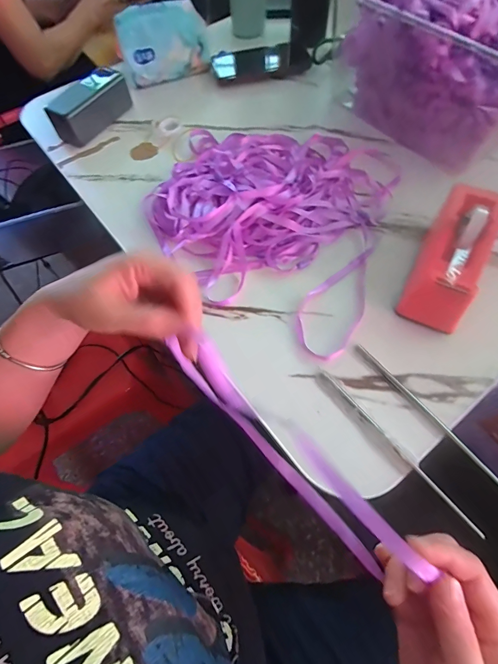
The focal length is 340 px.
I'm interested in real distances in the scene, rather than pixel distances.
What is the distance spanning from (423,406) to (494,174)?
0.402 m

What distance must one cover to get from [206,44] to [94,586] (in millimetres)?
737

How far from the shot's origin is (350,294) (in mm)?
393

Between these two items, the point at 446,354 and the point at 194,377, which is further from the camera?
the point at 446,354

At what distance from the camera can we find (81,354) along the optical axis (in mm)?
648

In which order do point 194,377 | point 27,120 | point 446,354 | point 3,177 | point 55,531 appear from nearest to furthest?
point 55,531 < point 194,377 < point 446,354 < point 27,120 < point 3,177

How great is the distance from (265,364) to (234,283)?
10.4 cm

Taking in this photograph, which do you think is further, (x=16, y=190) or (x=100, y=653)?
(x=16, y=190)

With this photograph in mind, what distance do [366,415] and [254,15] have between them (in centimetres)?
78.9

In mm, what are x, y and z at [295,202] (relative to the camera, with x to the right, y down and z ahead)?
(58, -162, 422)

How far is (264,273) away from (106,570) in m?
0.315

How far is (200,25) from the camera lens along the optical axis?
1.848ft

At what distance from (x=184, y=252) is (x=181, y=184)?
103 mm

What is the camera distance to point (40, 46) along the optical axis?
34.78 inches

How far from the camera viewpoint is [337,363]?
35.3 centimetres

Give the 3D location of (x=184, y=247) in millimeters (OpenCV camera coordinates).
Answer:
(-79, -105, 418)

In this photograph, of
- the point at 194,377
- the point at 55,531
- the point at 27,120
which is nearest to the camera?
the point at 55,531

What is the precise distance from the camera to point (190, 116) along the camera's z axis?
23.52 inches

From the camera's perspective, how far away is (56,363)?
0.289 metres

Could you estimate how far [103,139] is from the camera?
0.540 meters

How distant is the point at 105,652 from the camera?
0.556 ft

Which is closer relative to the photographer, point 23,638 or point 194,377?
point 23,638

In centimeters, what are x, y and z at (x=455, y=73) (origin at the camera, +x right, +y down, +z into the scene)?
(24.0, -30.0, 39.3)
